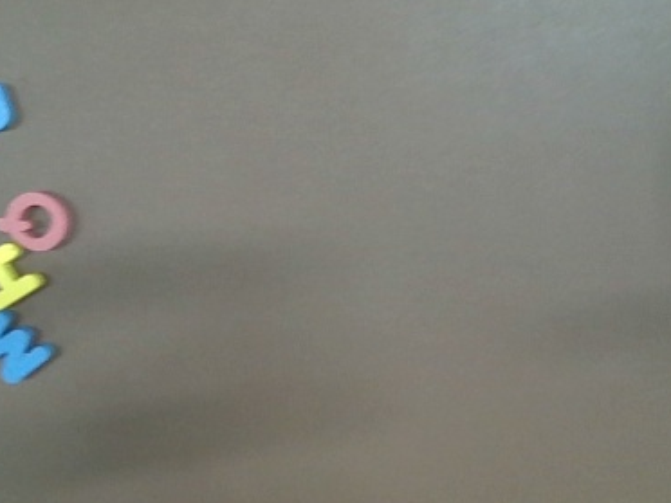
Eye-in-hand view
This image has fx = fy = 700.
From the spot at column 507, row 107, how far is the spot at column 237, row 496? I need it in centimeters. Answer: About 27.1 centimeters.
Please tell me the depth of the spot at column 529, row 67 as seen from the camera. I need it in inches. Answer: About 14.5 inches.
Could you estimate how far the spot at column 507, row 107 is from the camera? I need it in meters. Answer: About 0.372 meters.
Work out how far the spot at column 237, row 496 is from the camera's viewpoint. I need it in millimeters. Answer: About 411 millimeters.
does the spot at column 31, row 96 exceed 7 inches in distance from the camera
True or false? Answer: True.
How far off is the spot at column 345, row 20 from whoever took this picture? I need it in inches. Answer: About 14.4 inches.
